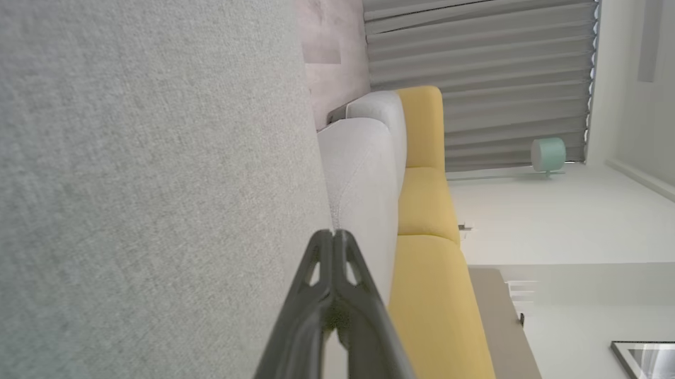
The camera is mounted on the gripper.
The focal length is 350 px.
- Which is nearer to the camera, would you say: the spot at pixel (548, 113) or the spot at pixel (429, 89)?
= spot at pixel (429, 89)
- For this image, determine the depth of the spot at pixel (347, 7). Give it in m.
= 2.56
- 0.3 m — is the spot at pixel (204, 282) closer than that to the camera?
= Yes.
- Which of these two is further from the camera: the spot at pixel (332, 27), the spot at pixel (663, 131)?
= spot at pixel (663, 131)
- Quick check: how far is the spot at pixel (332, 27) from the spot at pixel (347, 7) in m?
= 0.61
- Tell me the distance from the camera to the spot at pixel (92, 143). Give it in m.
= 0.12
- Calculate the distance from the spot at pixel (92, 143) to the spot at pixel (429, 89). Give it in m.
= 2.89
